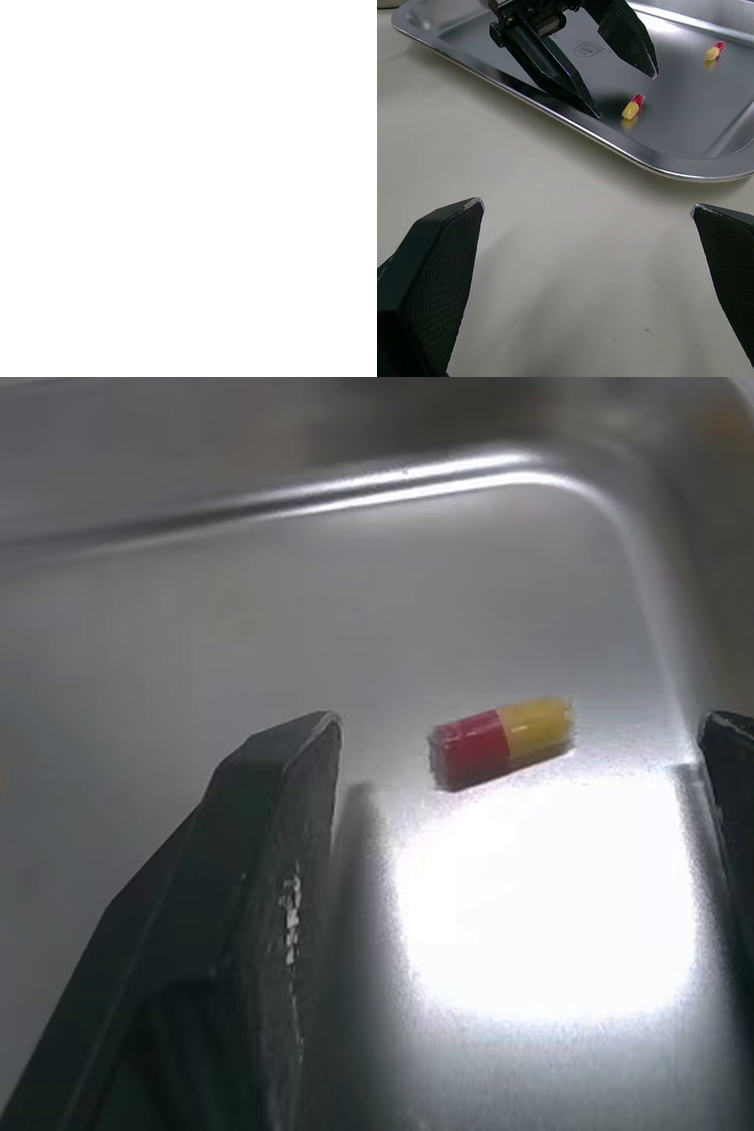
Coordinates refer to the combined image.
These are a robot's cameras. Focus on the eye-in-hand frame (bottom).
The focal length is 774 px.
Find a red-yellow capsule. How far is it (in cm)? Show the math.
Location: (502, 738)
Opposite edges: (430, 765), (571, 718)
Apparent size = sqrt((571 - 430)**2 + (765 - 718)**2) = 149 px
Physical size ~ 2.3 cm
Depth = focal length * physical size / apparent size = 774 * 2.3 / 149 = 11.9 cm
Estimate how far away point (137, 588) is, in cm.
14.4
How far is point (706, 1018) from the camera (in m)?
0.096
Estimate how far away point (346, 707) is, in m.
0.126
